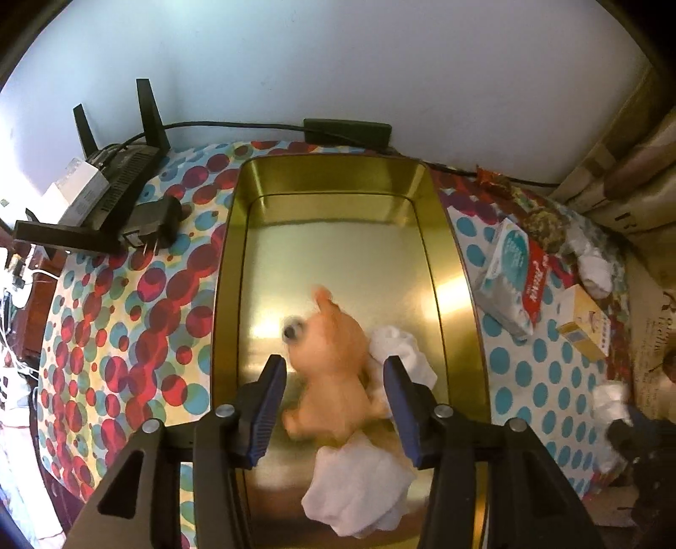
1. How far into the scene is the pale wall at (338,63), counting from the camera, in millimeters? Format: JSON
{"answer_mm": 185}
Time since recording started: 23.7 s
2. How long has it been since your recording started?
23.7 seconds
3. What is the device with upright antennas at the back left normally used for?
Providing Wi-Fi internet
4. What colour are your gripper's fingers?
Black
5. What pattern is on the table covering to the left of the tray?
Colourful dots
